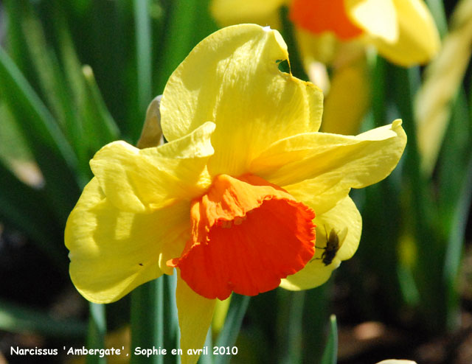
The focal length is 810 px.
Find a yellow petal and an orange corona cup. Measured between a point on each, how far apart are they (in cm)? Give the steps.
Yellow petal: at (239, 96), depth: about 20.9 cm
Orange corona cup: at (245, 238), depth: about 21.2 cm
Difference across the image: about 3.7 cm
Depth difference = 21.2 - 20.9 = 0.3 cm
Total distance = sqrt(difference across the image^2 + depth difference^2) = sqrt(3.7^2 + 0.3^2) = 3.7 cm
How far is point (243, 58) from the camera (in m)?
0.205
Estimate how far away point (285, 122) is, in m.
0.215
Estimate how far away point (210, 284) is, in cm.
20.6
